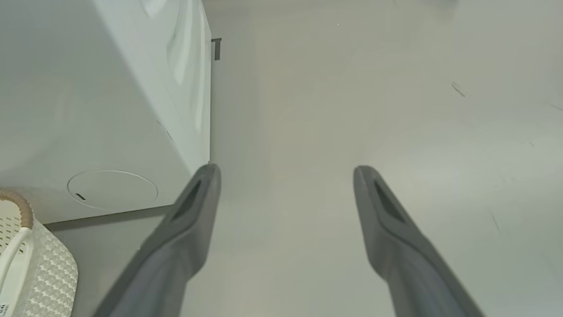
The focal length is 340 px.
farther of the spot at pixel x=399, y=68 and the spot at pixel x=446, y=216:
the spot at pixel x=399, y=68
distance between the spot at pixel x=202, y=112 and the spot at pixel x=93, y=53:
11 inches
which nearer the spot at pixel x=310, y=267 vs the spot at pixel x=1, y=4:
the spot at pixel x=1, y=4
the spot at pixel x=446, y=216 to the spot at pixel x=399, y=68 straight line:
12 inches
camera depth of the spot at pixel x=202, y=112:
21 inches
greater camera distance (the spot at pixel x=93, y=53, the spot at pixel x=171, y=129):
the spot at pixel x=171, y=129
